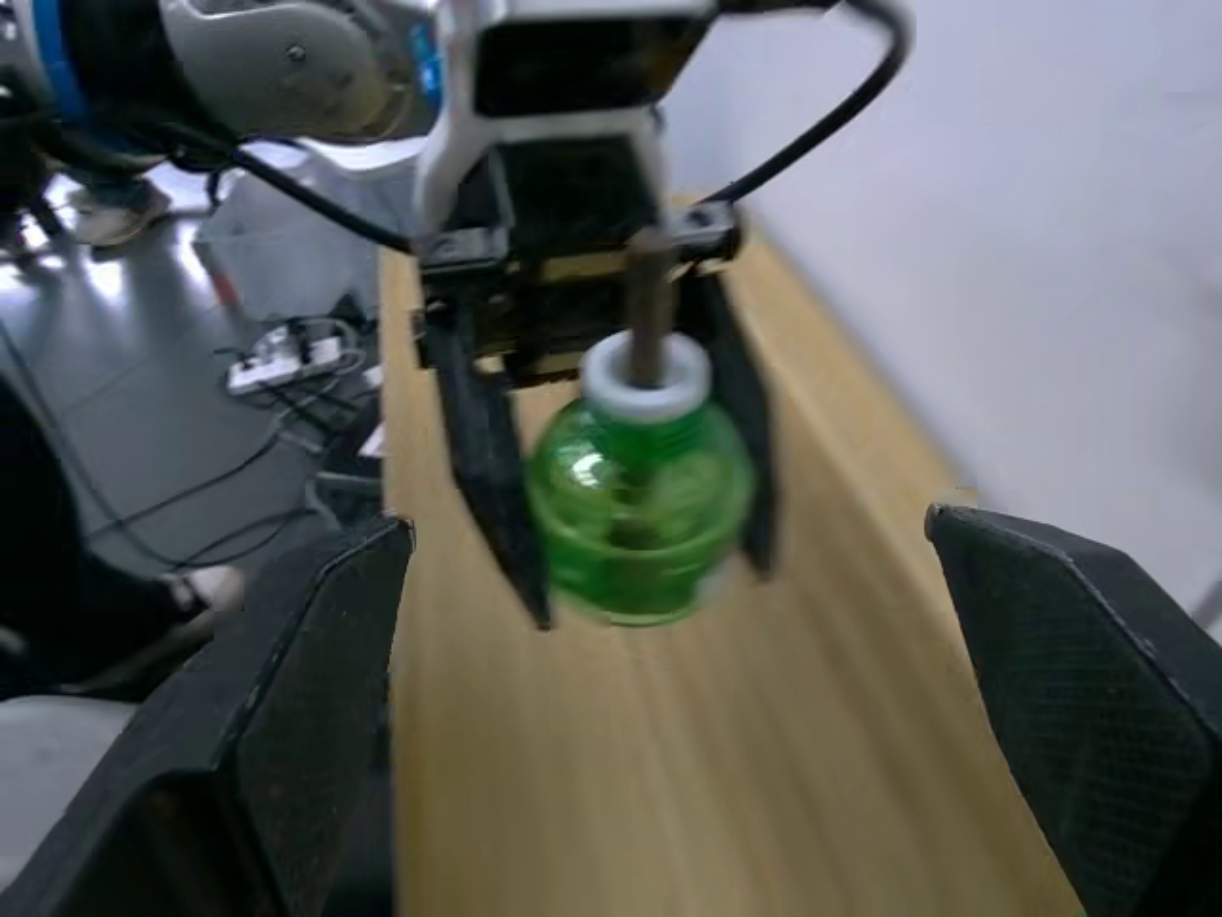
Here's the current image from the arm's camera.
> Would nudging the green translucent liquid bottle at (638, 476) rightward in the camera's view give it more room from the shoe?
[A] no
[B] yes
B
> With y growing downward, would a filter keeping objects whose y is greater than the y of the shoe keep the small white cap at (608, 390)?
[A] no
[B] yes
A
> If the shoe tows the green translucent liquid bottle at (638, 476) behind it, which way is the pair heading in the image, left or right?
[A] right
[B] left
B
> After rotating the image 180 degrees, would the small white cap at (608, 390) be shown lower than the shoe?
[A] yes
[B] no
A
